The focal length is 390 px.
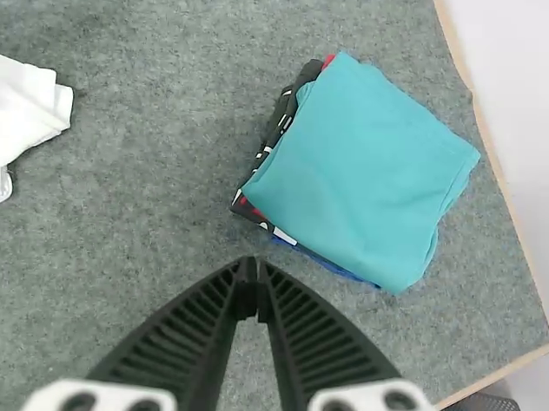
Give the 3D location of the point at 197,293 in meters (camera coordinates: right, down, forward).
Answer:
(-0.022, 0.025, 0.113)

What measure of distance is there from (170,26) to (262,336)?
0.28 metres

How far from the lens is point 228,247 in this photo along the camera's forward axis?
0.33 m

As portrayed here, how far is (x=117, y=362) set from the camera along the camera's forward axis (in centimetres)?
8.4

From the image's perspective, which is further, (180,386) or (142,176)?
(142,176)

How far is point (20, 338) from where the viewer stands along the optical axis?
0.870 ft

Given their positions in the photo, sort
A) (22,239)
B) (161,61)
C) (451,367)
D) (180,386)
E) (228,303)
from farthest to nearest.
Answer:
(451,367)
(161,61)
(22,239)
(228,303)
(180,386)

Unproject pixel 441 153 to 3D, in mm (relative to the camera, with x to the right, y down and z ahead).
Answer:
(141, -44, 329)

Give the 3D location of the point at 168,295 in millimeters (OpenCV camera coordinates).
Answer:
(-81, 69, 302)

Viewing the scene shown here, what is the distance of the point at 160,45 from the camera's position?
13.64 inches

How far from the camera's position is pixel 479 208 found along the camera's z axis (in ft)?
1.45

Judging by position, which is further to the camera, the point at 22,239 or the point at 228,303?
the point at 22,239

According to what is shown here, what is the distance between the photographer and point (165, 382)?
0.265 ft

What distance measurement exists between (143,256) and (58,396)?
0.24 m

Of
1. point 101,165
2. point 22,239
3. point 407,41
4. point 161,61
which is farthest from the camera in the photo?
point 407,41

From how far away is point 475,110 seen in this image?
47.4 cm

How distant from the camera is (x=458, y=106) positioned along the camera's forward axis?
1.522 ft

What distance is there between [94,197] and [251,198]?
4.73 inches

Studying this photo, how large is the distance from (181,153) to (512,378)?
1.386 ft

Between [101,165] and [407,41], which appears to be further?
[407,41]

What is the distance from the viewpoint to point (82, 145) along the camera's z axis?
30.6 centimetres

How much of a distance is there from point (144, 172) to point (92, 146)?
4.3 cm

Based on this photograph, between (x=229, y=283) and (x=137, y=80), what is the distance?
0.26 m
